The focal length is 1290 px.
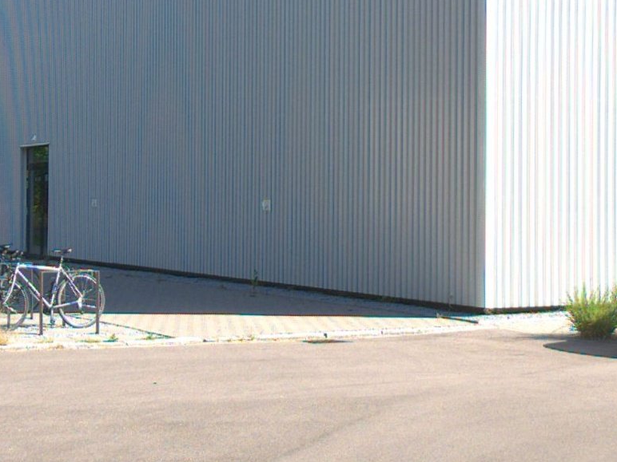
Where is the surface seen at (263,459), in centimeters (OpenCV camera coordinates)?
(-27, 130, 776)

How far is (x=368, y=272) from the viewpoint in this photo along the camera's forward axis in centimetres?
2103

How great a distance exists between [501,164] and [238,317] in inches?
168

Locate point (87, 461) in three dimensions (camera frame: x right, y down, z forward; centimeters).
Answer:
(-130, 130, 757)

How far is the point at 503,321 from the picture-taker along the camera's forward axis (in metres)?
18.0

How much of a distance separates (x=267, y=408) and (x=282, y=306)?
10.8m

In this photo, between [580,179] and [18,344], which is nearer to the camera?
[18,344]

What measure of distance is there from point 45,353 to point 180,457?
6302 mm

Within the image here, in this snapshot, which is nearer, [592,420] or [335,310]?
[592,420]

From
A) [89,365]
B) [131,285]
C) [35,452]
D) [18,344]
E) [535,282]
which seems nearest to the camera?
[35,452]

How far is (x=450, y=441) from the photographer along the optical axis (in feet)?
28.4

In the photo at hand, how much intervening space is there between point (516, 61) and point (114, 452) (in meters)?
12.3

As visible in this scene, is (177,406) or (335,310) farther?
(335,310)

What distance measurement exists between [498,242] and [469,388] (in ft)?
25.6

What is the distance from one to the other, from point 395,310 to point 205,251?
7.51 m

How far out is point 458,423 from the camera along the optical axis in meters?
9.25

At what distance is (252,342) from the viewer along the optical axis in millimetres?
15476

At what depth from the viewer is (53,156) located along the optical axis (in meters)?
33.4

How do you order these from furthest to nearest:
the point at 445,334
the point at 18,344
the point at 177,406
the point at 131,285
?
the point at 131,285 > the point at 445,334 > the point at 18,344 > the point at 177,406

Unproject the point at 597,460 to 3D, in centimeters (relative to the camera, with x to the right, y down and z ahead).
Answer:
(179, 137, 830)

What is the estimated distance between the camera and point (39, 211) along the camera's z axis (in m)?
36.5

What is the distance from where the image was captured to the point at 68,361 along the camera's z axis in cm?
1276

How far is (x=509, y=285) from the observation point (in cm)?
1872
